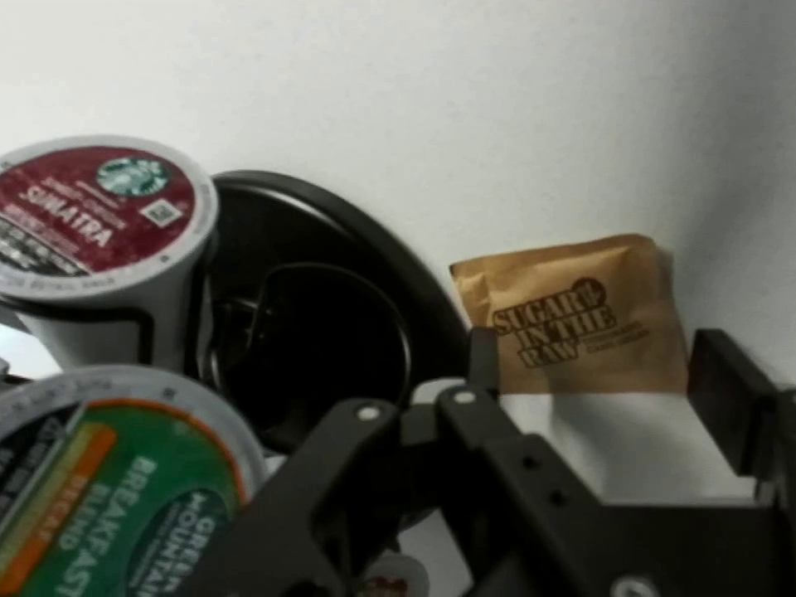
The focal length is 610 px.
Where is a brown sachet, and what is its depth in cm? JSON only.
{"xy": [570, 299], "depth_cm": 16.5}
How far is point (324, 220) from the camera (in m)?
0.183
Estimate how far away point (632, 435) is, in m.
0.187
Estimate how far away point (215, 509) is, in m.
0.103
